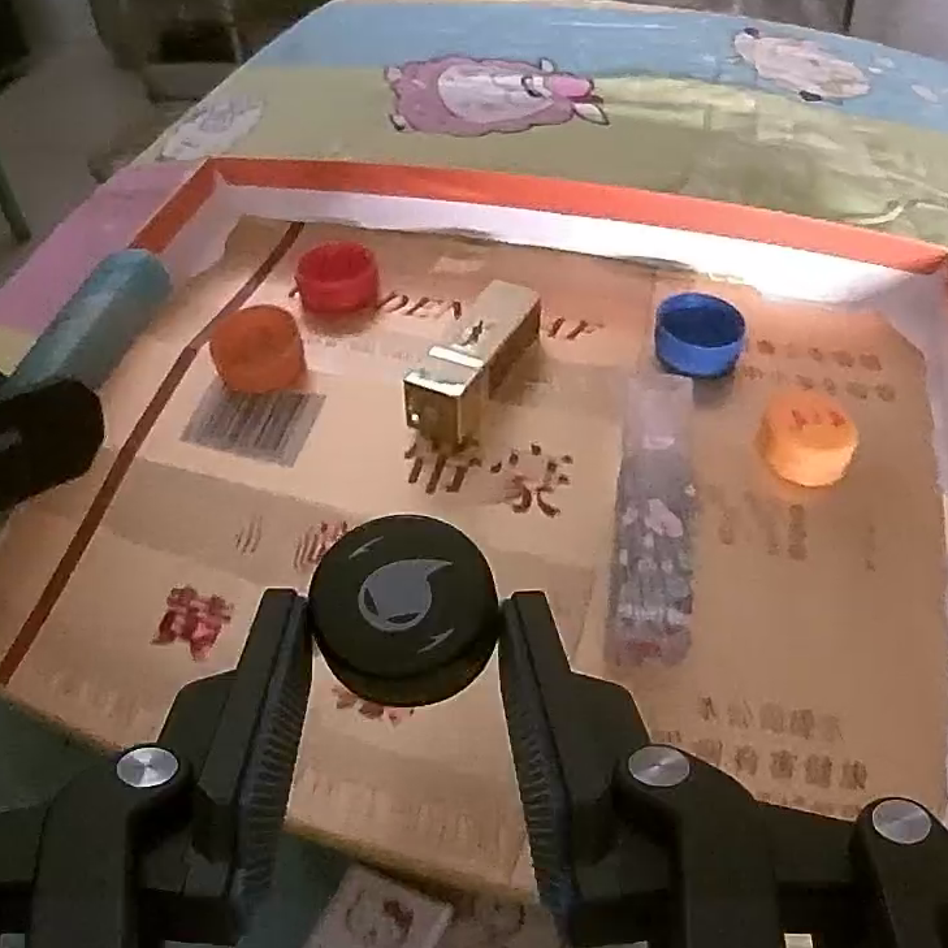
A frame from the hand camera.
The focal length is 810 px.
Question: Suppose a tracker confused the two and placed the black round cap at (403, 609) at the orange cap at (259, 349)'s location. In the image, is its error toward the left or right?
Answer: left

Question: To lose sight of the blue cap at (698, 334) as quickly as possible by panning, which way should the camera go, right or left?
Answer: left

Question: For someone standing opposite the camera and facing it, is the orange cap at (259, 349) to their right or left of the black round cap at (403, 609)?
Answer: right

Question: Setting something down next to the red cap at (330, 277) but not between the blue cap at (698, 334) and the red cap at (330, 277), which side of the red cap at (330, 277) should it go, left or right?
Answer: left

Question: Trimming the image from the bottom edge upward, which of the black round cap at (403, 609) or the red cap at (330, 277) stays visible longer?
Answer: the red cap

